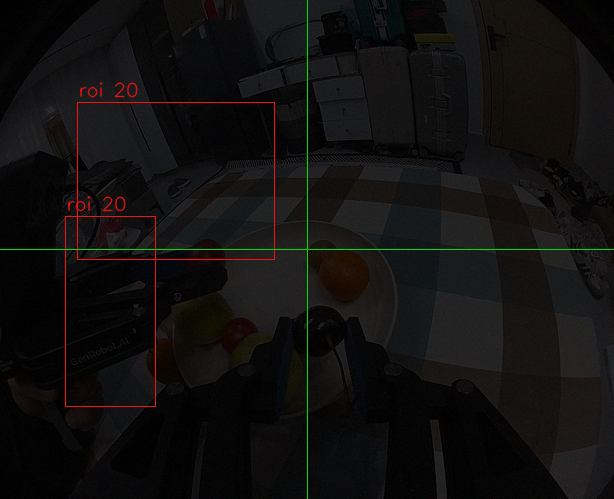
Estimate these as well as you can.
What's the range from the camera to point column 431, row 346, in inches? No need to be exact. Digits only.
7
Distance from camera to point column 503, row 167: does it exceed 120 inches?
Nope.
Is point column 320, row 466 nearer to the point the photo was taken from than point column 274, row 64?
Yep.
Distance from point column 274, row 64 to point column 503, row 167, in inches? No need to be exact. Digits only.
85
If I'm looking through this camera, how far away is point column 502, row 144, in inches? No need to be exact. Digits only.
63
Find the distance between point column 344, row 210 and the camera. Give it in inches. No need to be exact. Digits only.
14
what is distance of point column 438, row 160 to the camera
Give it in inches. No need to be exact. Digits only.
63
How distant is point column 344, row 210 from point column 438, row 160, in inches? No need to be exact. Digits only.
68
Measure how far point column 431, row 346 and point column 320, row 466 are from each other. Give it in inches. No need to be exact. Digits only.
5
